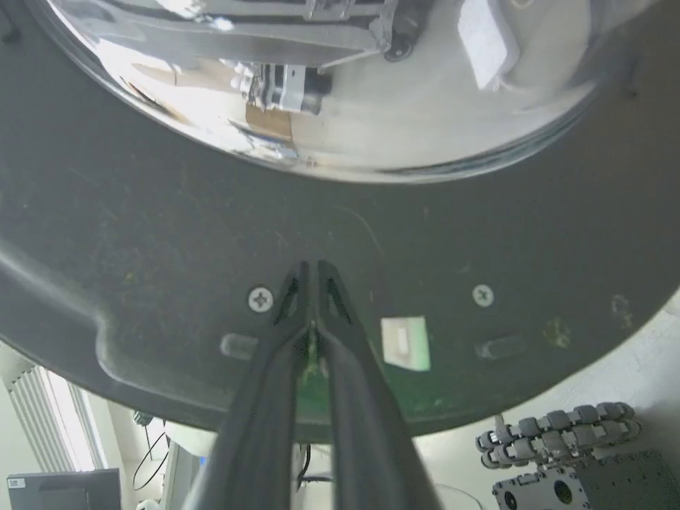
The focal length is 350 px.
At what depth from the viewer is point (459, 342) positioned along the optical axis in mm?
137

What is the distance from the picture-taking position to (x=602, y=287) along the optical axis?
0.16m

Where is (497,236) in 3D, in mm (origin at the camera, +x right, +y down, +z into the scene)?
(67, -8, 157)

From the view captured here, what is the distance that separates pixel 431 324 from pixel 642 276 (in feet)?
0.35

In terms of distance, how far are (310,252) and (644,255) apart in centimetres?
15.5

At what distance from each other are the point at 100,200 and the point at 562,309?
0.19 m

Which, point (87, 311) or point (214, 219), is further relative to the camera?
point (214, 219)

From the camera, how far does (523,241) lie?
0.521 ft

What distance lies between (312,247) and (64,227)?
0.09 m

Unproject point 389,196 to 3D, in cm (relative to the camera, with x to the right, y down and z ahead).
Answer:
(2.1, -2.5, 15.2)

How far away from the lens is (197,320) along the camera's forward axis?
0.378ft

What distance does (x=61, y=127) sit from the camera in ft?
0.40

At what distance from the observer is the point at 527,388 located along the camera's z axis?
13.6 centimetres

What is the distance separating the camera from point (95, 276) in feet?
0.36

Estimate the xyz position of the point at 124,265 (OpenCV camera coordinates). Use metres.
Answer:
(-0.075, 0.004, 0.115)

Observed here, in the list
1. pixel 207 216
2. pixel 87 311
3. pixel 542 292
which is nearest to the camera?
pixel 87 311

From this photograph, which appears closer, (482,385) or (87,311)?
(87,311)

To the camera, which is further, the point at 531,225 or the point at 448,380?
the point at 531,225

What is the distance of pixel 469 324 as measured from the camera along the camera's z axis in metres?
0.14

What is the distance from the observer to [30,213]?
109 millimetres

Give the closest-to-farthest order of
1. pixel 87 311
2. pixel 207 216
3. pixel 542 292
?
pixel 87 311 < pixel 207 216 < pixel 542 292

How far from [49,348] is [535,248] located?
0.19m

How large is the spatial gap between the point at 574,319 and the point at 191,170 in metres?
0.17
